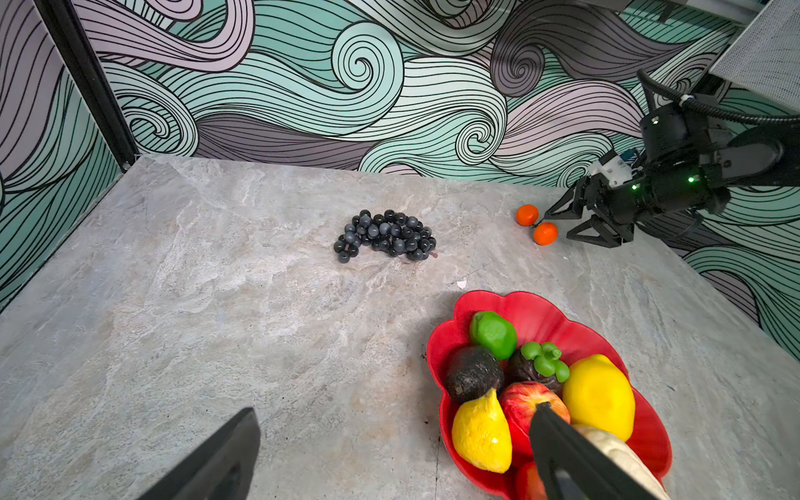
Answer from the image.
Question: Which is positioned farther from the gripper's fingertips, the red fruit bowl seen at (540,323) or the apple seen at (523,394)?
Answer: the red fruit bowl

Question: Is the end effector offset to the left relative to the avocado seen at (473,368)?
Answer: yes

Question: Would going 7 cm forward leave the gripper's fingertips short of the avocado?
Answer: yes

